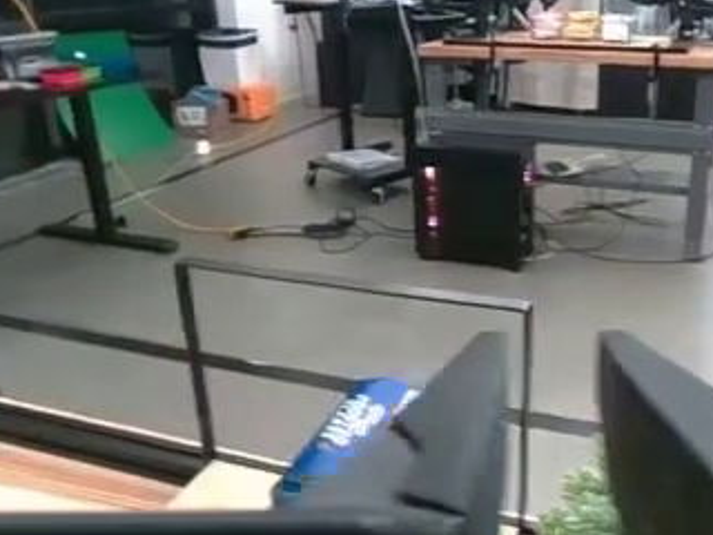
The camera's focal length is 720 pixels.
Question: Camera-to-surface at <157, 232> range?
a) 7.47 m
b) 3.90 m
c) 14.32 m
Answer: b)

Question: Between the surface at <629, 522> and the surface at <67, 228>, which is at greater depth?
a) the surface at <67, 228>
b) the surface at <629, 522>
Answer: a)

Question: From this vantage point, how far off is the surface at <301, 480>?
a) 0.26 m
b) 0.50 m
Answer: a)

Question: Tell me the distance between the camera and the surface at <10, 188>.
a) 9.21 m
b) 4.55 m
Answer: b)

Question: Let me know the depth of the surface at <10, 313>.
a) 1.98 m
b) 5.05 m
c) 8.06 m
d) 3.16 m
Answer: d)

